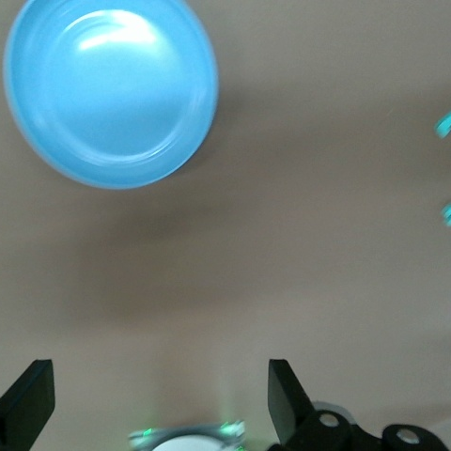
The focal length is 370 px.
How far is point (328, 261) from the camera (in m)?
0.479
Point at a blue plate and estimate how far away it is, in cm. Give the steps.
Location: (112, 79)
Edge pixels: (7, 94), (217, 94)
Size in the image = 217 - 7 = 210 px
Physical size ≈ 20.0 cm
Distance from the camera = focal length * physical size / size in the image = 370 * 20.0 / 210 = 35.2 cm
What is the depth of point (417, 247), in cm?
47.7
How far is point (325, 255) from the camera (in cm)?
47.4
